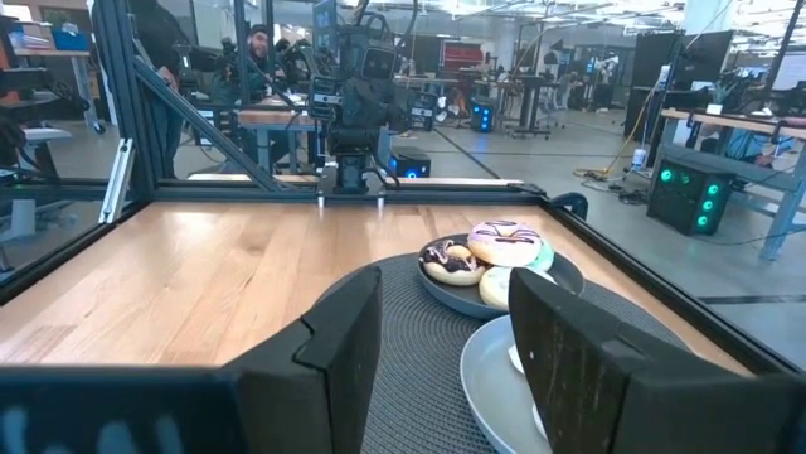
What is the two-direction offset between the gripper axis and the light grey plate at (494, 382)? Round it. right: 2 inches, down: 7 inches
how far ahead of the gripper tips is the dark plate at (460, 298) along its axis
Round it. 10 inches
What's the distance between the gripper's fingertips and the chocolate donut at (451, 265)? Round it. 14 inches
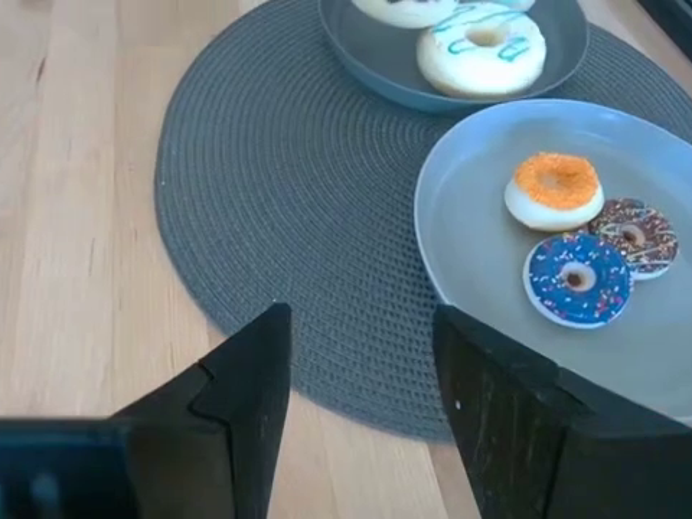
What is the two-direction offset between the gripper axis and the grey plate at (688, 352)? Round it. right: 7 inches, down: 3 inches
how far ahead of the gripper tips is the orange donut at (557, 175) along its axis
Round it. 6 inches
